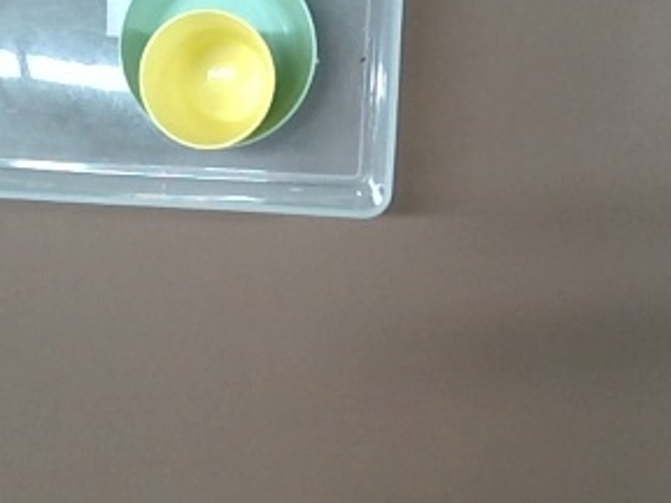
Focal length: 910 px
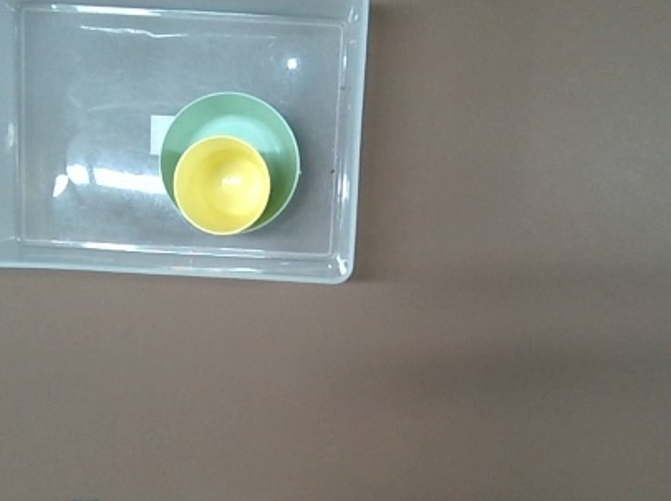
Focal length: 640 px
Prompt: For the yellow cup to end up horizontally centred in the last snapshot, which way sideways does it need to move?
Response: right

